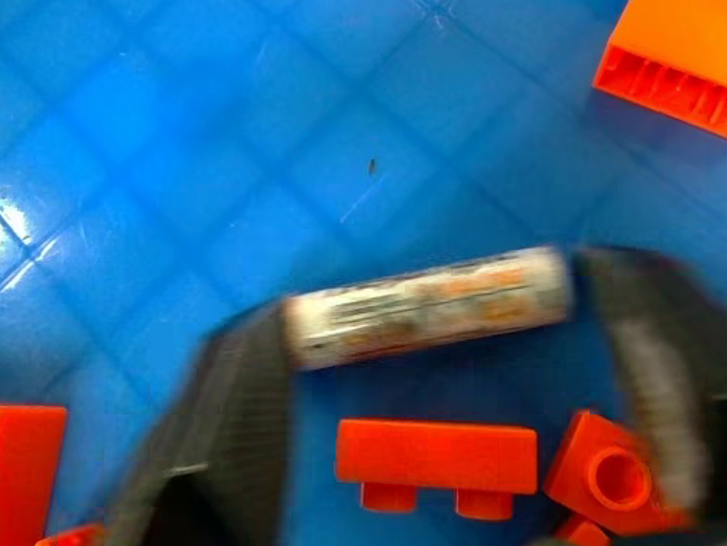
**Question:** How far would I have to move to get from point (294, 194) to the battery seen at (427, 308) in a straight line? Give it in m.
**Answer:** 0.041m

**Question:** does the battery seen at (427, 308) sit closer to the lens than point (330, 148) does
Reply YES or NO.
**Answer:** YES

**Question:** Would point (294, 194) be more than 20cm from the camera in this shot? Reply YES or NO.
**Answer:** NO

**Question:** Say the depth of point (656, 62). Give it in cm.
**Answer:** 10.3cm

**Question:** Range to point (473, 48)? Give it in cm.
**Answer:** 12.5cm

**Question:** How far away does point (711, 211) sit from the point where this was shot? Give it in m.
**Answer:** 0.110m

